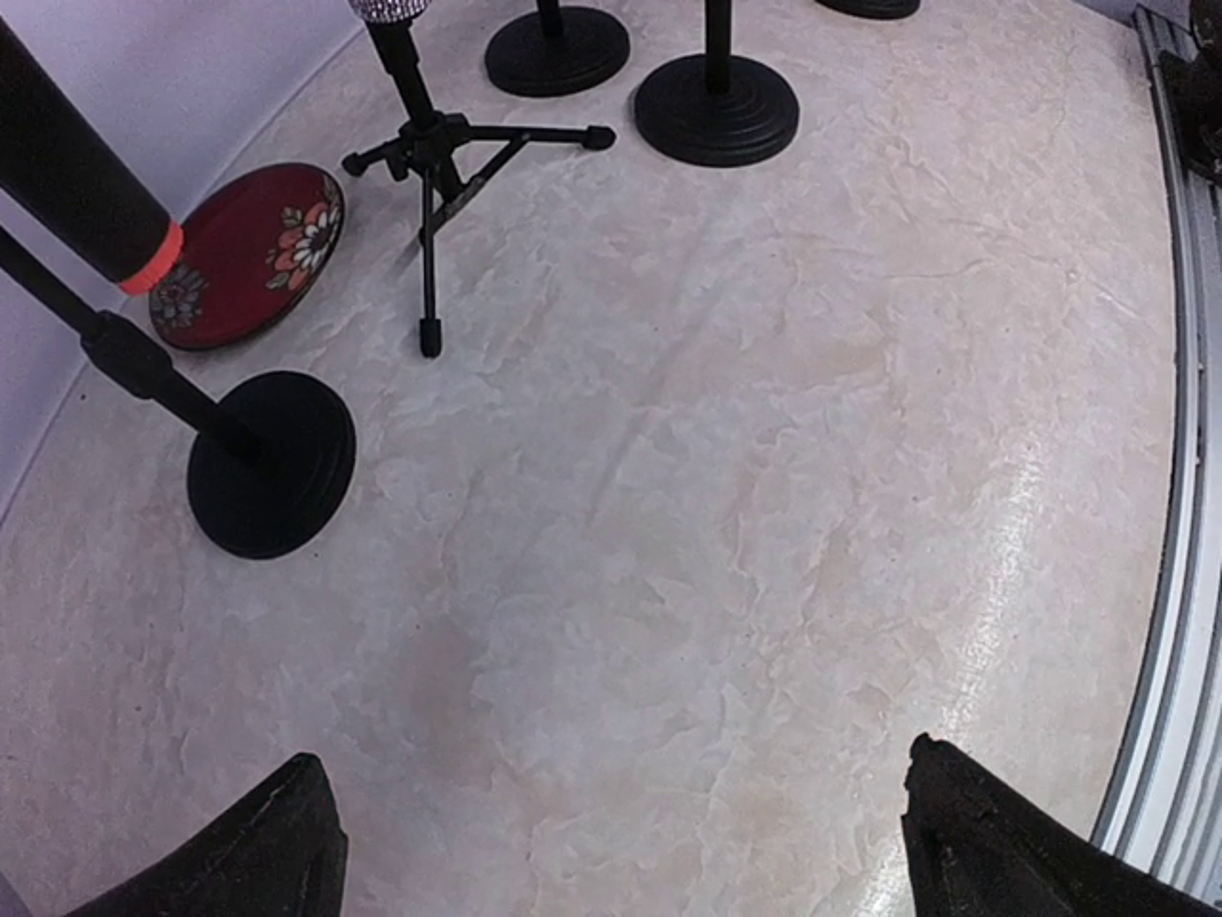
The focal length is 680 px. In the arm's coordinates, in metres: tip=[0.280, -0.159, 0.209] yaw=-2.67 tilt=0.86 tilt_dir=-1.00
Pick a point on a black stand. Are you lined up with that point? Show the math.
Black stand: pixel (718, 109)
Spot straight below the gripper: (671, 750)
Gap right in the picture ≈ 0.053 m
Gap up in the picture ≈ 0.372 m
Picture right, in the arm's axes = (cos(yaw), sin(yaw)) = (cos(-2.67), sin(-2.67)) = (-0.891, -0.454)
Picture up, in the arm's axes = (-sin(yaw), cos(yaw)) = (0.454, -0.891)
Move = gap right × picture right + gap up × picture up = 0.053 × (-0.891, -0.454) + 0.372 × (0.454, -0.891) = (0.122, -0.356) m
New position = tip + move = (0.280, -0.159) + (0.122, -0.356) = (0.402, -0.515) m
Distance to move = √(0.122² + (-0.356)²) = 0.376 m
Lined up (within 0.02 m)? 0.376 ≥ 0.02, so no
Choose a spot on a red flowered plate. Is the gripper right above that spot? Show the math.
Red flowered plate: pixel (260, 239)
Spot straight below the gripper: (671, 750)
Gap right in the picture ≈ -0.266 m
Gap up in the picture ≈ 0.315 m
Picture right, in the arm's axes = (cos(yaw), sin(yaw)) = (cos(-2.67), sin(-2.67)) = (-0.891, -0.454)
Picture up, in the arm's axes = (-sin(yaw), cos(yaw)) = (0.454, -0.891)
Move = gap right × picture right + gap up × picture up = -0.266 × (-0.891, -0.454) + 0.315 × (0.454, -0.891) = (0.380, -0.160) m
New position = tip + move = (0.280, -0.159) + (0.380, -0.160) = (0.660, -0.319) m
Distance to move = √(0.380² + (-0.160)²) = 0.412 m
Lined up (within 0.02 m)? 0.412 ≥ 0.02, so no
